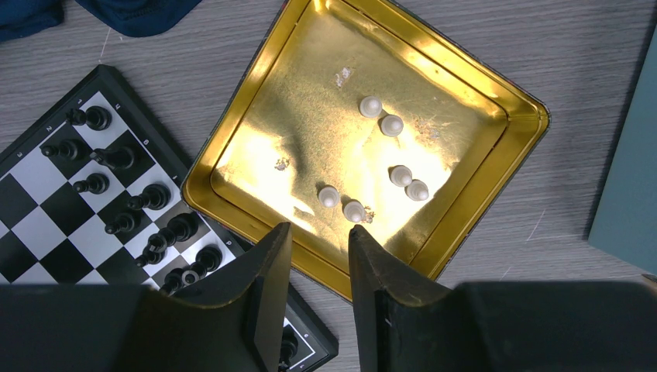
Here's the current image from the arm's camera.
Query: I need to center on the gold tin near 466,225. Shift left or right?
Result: Right.
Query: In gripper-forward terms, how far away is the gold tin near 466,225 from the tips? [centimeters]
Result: 3.9 centimeters.
